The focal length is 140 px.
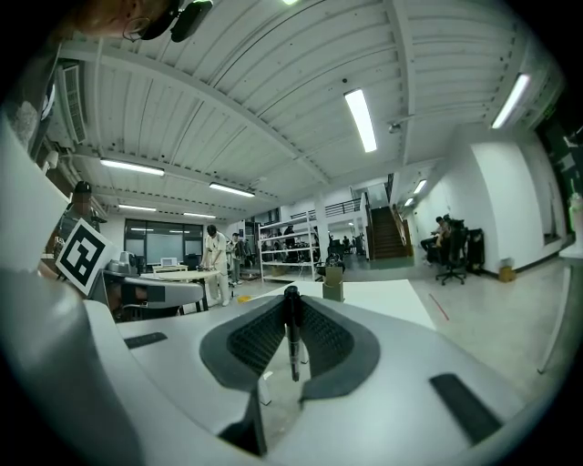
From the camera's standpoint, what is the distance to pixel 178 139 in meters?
1.632

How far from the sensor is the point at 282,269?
4.127 m

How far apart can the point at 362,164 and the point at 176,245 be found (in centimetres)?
712.2

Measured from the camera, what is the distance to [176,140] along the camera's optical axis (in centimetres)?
163.8

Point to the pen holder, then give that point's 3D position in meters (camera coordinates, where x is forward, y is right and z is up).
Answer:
(332, 288), at (0.545, 0.171, -0.247)

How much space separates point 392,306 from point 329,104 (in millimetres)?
2262

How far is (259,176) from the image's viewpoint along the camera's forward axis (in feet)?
10.537

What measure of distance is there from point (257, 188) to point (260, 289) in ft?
9.399

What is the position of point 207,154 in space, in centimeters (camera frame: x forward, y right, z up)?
(215.7, -160.9, 142.9)

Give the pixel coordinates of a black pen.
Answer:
(292, 339)

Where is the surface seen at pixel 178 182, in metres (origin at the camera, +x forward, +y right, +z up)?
(2.827, -2.940, 1.221)

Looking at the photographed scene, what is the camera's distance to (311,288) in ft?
2.843

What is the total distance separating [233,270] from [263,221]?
2.218m

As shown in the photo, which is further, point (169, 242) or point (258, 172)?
point (169, 242)

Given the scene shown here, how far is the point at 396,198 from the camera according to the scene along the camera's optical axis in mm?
4105

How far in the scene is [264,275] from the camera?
4.439 meters

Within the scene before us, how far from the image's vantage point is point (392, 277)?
2690 millimetres

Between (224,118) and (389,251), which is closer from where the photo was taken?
(224,118)

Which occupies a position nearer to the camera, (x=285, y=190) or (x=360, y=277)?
(x=360, y=277)
